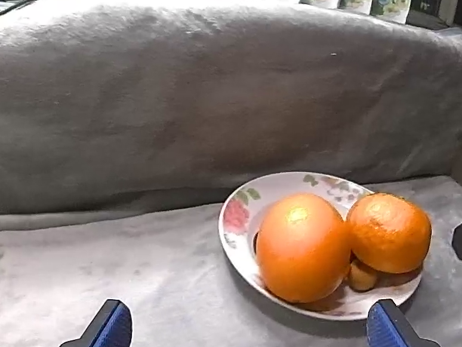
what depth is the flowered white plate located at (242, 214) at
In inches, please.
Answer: In this image, the depth of the flowered white plate located at (242, 214) is roughly 13 inches.
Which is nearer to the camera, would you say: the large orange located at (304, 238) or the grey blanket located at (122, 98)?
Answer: Of the large orange located at (304, 238) and the grey blanket located at (122, 98), the camera is closer to the large orange.
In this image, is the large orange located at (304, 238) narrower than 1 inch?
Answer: no
